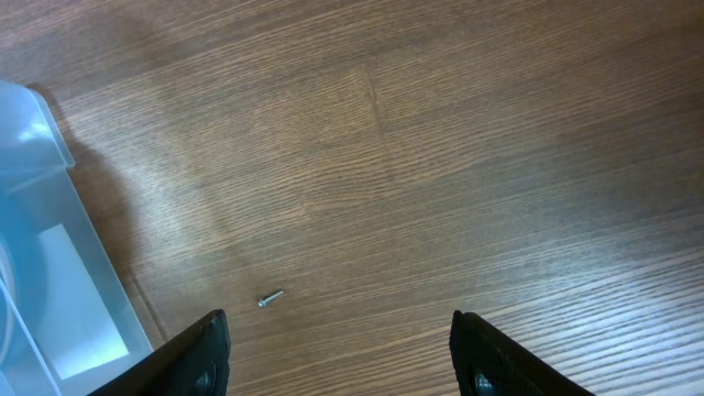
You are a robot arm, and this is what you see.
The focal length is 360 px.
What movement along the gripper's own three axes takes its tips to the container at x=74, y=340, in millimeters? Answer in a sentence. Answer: Head 234 mm to the left, 164 mm down and 148 mm forward.
